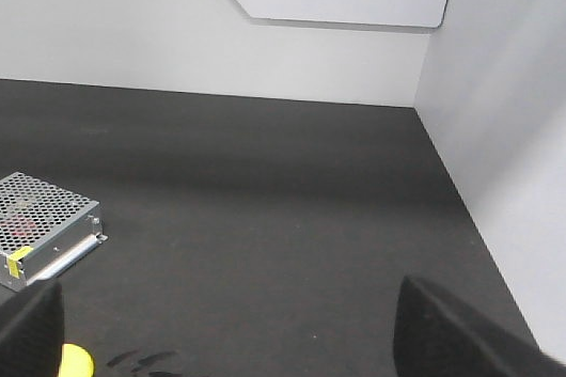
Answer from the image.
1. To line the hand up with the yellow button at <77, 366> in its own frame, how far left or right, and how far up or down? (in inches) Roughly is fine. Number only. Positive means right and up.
(-3, -5)
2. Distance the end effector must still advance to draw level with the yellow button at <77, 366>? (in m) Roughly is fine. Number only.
0.14
